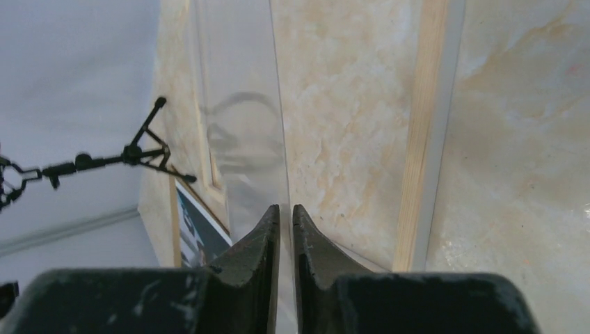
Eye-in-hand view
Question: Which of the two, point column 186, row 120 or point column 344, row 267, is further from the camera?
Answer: point column 186, row 120

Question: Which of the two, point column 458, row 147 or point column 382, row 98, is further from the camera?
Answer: point column 382, row 98

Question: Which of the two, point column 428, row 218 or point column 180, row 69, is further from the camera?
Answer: point column 180, row 69

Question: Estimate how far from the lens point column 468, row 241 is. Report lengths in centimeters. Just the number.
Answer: 19.4

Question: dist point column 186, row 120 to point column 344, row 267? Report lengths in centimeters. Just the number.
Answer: 49.1

